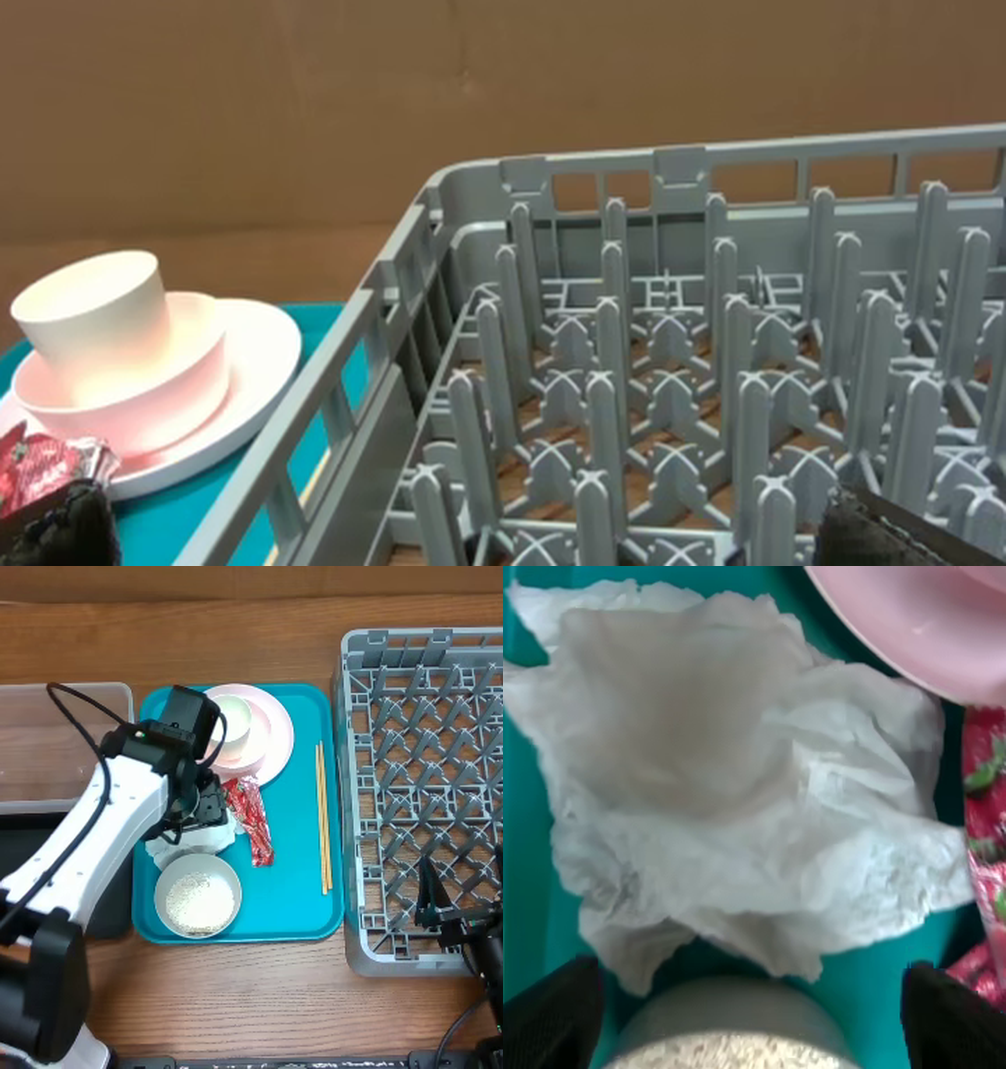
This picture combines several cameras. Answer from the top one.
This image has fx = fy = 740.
1. How far is the spot at pixel (x=505, y=374) from where the picture was taken in cm?
35.6
2. Looking at this photo, what's the depth of the spot at pixel (x=322, y=213) in cm?
66.9
3. depth of the grey dish rack at (x=765, y=413)
Measure in cm.
26.1
4. Tell me how much more distant the small white cup at (x=107, y=311) is than the spot at pixel (x=245, y=514). Measure in cm.
14.5
5. What's the camera depth reading for the spot at pixel (x=841, y=126) in cm?
55.4
6. Next, the distance between the grey dish rack at (x=765, y=413) and the small white cup at (x=107, y=311). Measure in cm.
31.5
7. The spot at pixel (x=946, y=173) and the spot at pixel (x=841, y=126): distance in cm?
7.6
8. If you measured from the camera, would the spot at pixel (x=627, y=565) or the spot at pixel (x=271, y=267) be closer?
spot at pixel (x=627, y=565)
